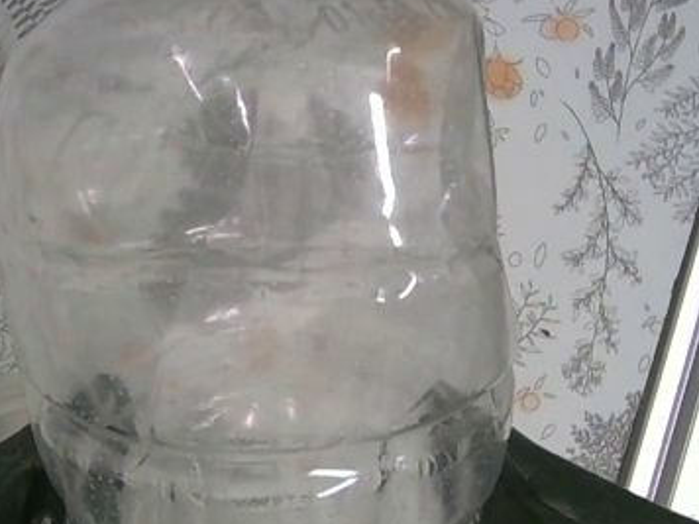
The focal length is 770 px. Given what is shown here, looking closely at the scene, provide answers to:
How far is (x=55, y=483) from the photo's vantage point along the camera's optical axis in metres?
0.10

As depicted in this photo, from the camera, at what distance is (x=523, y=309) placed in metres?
0.35

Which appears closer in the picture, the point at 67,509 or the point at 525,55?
the point at 67,509

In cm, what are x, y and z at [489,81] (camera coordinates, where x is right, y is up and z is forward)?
(6.3, 8.2, 36.4)

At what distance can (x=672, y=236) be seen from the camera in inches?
13.95

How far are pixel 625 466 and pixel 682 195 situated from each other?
12.2cm

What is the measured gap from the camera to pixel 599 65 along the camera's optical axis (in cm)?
36.7

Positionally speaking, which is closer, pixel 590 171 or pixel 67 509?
pixel 67 509

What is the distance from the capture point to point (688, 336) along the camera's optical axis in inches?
13.67

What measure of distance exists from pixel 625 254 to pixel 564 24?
0.11 m

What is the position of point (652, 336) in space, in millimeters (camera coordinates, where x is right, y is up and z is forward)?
(131, -33, 347)

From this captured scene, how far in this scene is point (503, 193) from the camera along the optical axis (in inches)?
13.98

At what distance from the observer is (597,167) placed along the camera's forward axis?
1.176 feet

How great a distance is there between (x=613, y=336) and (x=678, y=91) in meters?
0.12

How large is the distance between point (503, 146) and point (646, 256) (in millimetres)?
79

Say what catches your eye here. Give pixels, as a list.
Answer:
- clear bottle (250,277)

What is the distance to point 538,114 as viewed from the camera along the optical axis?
36.2 centimetres
